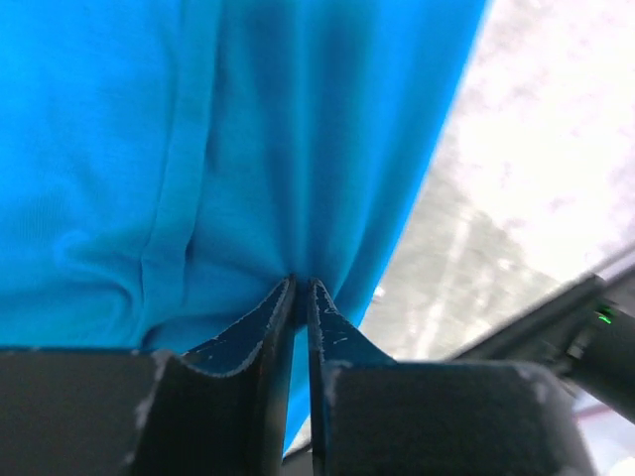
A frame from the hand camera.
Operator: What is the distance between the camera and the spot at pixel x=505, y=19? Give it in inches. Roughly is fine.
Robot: Roughly 6 in from the viewpoint.
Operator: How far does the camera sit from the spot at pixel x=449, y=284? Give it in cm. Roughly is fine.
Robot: It's roughly 20 cm from the lens.
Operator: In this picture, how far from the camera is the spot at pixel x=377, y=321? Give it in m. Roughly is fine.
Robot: Estimated at 0.19 m.
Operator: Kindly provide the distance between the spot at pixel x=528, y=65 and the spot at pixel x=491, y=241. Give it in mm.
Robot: Somewhere around 85 mm.
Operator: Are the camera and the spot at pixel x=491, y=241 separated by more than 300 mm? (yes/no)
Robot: no
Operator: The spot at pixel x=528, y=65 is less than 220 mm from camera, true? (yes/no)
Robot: yes
